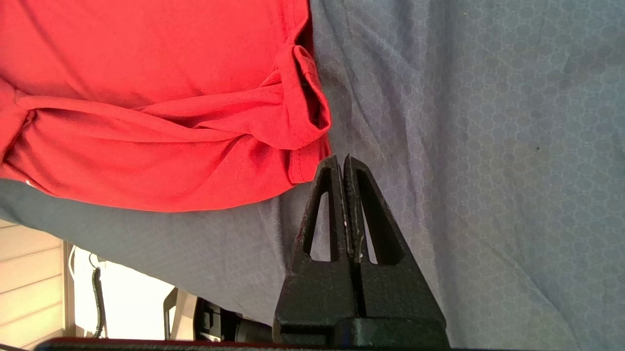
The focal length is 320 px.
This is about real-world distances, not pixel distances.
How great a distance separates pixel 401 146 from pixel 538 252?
3.97 inches

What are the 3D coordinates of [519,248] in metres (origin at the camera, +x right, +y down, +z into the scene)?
(0.123, 0.045, 0.184)

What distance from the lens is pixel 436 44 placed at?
172 millimetres

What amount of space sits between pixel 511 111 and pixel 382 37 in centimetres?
8.7

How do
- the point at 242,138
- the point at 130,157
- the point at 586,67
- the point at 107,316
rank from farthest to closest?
the point at 107,316
the point at 130,157
the point at 242,138
the point at 586,67

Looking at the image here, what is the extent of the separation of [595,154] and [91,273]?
5.706 ft

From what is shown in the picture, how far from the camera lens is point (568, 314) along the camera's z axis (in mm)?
178

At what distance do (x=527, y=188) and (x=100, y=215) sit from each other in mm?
408

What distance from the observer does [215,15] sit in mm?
246

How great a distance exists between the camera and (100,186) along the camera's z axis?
0.321 m

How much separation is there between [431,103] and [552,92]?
68 mm

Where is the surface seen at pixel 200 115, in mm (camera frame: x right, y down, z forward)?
(-88, -46, 252)

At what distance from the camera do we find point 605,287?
0.172 m

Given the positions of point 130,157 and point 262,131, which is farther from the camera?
point 130,157

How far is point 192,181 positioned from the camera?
0.875 ft

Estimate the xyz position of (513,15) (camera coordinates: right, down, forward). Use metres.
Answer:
(0.114, -0.088, 0.175)

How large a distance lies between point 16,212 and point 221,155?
436 millimetres

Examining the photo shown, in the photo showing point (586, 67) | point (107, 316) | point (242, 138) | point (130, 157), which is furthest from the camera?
point (107, 316)

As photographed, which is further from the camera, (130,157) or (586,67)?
(130,157)

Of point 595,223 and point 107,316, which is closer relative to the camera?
point 595,223

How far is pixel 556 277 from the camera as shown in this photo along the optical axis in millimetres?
179

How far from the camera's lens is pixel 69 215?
39.2 cm

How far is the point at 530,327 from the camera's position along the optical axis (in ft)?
0.607
